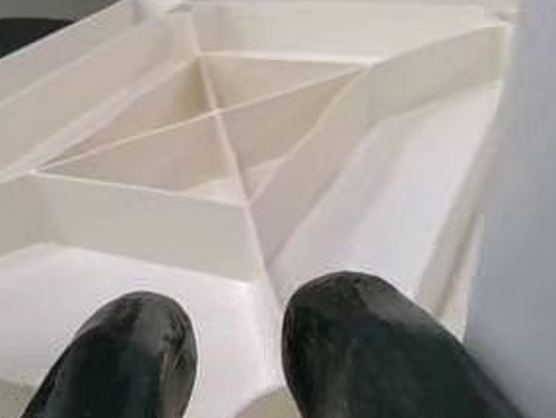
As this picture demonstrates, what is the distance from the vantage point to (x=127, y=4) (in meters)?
0.492

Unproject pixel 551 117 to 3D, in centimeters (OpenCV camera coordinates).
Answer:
(2.3, -0.8, 7.1)

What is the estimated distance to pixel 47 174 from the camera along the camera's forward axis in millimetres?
288

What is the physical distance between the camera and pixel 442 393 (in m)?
0.071

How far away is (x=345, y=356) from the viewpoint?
0.080m

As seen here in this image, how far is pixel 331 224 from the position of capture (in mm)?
293

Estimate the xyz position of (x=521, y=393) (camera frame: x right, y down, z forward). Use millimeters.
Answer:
(23, 18, 78)

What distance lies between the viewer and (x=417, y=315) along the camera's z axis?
0.084 metres

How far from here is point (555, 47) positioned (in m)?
0.071

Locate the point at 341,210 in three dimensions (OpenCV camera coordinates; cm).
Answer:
(2.3, 0.1, 30.2)

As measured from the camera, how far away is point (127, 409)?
6.9cm

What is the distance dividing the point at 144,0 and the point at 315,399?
1.510 ft

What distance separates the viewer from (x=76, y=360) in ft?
0.249
